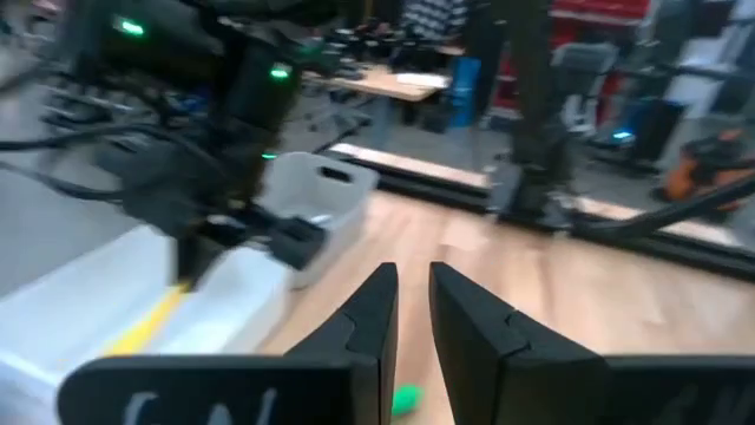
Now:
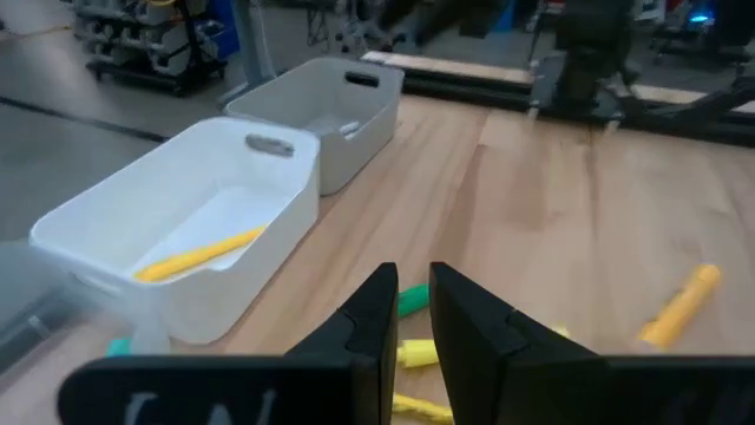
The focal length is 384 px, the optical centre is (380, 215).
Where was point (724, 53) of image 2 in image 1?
[642, 165]
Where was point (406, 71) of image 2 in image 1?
[379, 171]
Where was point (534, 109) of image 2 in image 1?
[494, 214]
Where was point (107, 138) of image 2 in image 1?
[50, 194]
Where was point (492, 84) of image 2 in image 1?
[454, 186]
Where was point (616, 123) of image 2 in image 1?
[564, 233]
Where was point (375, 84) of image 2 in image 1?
[349, 180]
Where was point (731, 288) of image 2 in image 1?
hidden
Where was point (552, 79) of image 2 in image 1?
[509, 189]
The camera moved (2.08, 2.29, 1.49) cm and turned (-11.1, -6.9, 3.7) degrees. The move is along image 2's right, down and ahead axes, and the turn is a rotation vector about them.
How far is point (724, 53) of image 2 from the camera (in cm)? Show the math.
Match in image 1: (642, 165)
Lens distortion: small
Without the rotation = (642, 165) rotated by (11.1, 6.9, -3.7) degrees = (726, 55)
Disparity in x = 726 - 724 = 2 px, too small to triangulate
Depth ≈ 294.0 cm
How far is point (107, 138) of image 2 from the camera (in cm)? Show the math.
Match in image 1: (50, 194)
Lens distortion: small
Without the rotation = (50, 194) rotated by (11.1, 6.9, -3.7) degrees = (114, 142)
Disparity in x = 114 - 107 = 7 px, too small to triangulate
Depth ≈ 222.1 cm
